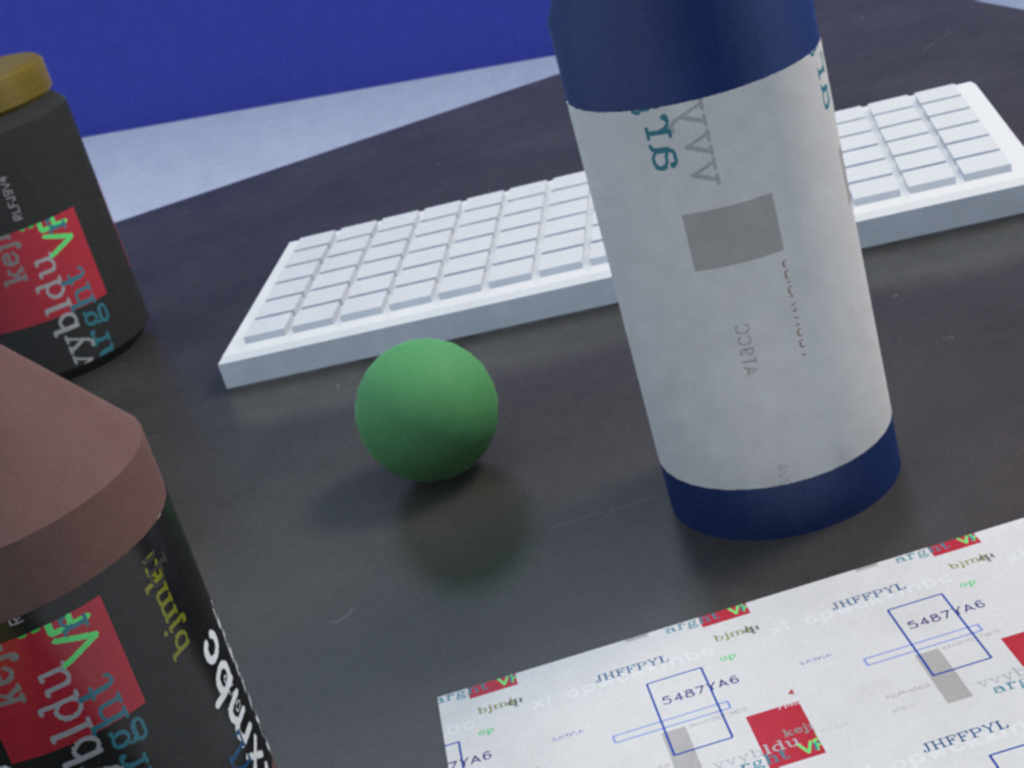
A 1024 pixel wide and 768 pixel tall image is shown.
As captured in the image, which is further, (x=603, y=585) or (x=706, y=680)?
(x=603, y=585)

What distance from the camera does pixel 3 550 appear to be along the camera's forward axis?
0.284 meters

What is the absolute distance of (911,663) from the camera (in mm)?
342

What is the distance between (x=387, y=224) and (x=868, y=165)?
207mm

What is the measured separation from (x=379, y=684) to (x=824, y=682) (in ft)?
0.360

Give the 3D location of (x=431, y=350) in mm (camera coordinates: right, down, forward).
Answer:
(-23, -10, 468)

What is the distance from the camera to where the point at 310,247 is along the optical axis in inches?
26.99

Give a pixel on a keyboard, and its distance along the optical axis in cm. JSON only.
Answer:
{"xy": [559, 249], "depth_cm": 59.7}

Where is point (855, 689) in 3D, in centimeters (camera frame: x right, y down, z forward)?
(7.2, 6.4, 33.9)

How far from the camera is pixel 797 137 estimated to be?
1.206ft

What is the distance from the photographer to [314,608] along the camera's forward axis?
0.434 metres

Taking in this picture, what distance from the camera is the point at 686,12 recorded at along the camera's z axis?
0.350m

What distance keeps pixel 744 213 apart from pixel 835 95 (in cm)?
39.8

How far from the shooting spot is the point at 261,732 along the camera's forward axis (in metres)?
0.344

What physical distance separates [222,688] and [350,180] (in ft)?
1.770

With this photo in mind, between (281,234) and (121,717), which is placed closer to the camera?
(121,717)

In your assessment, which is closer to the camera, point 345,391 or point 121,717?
point 121,717

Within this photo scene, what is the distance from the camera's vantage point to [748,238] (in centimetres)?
37.1
